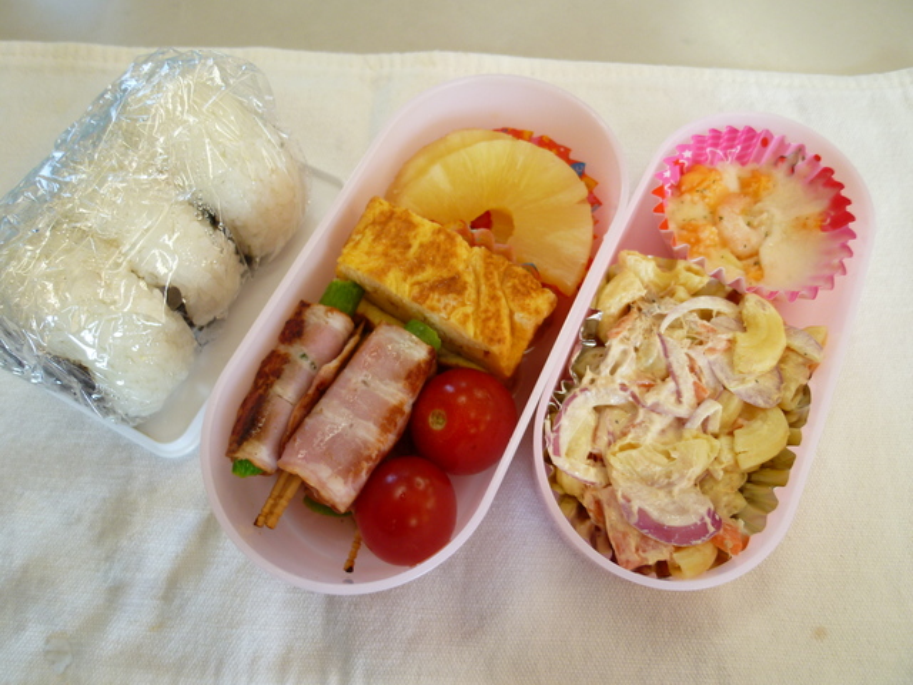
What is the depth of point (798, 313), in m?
0.188
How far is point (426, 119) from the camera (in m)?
0.185
